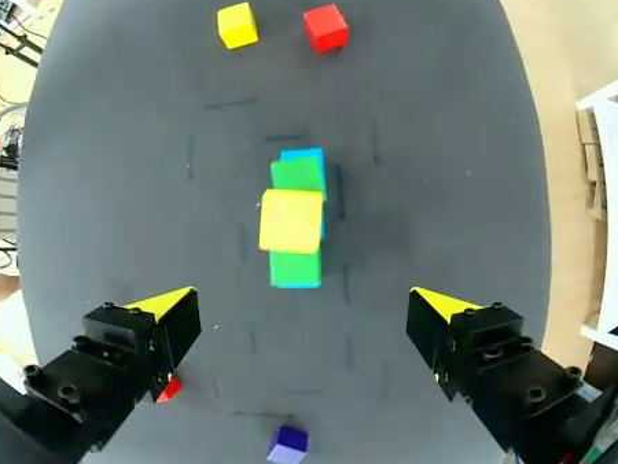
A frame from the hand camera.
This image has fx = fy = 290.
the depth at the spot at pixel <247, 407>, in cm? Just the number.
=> 25.1
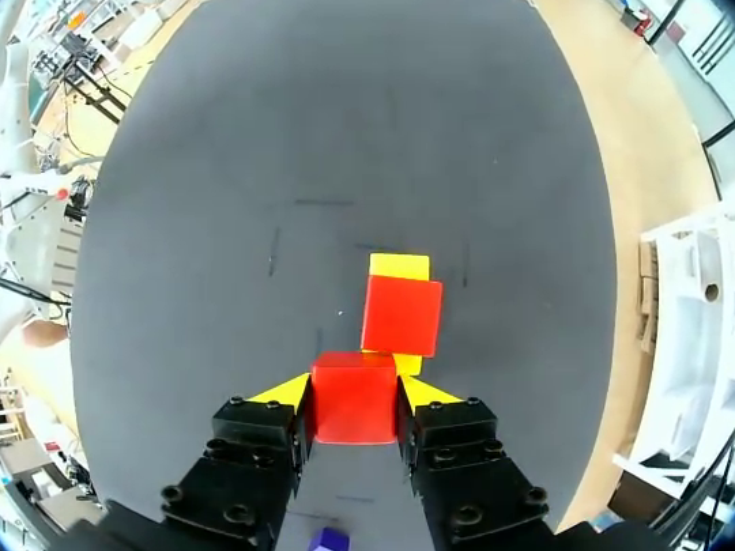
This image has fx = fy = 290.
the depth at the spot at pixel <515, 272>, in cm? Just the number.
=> 22.8
